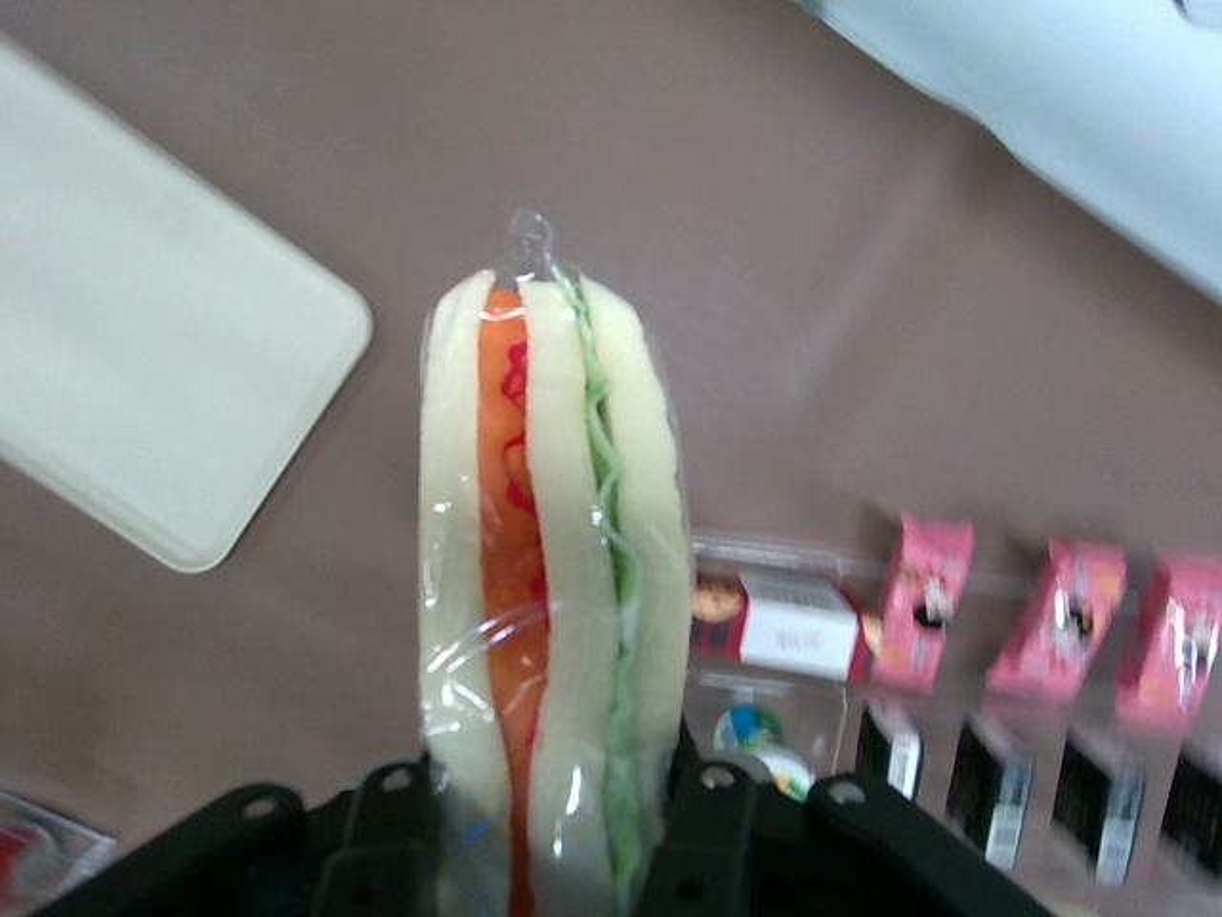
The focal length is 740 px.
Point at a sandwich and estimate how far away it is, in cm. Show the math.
Position in the image: (554, 530)
Edge pixels: (421, 590), (690, 592)
Span in pixels = sqrt((690 - 421)**2 + (592 - 590)**2) = 269 px
Physical span ~ 4.8 cm
Depth = focal length * physical span / span in pixels = 740 * 4.8 / 269 = 13.2 cm
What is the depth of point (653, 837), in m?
0.116
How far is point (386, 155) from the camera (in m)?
0.564
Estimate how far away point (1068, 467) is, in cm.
59.1
